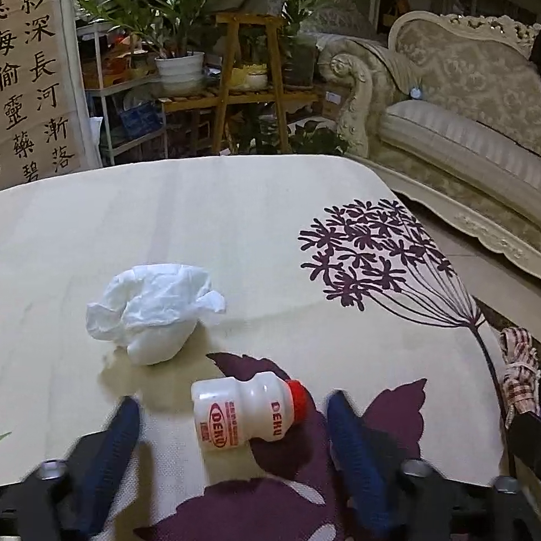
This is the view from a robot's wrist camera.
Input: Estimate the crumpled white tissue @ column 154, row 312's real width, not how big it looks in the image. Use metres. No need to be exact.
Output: 0.05
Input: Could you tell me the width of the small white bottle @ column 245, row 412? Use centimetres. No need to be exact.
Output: 2
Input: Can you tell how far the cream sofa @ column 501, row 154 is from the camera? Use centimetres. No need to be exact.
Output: 88
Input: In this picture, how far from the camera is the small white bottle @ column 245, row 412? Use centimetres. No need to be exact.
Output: 11
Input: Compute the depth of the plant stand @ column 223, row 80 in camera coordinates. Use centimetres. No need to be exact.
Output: 84
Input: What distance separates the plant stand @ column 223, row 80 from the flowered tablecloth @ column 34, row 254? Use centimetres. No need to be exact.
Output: 93
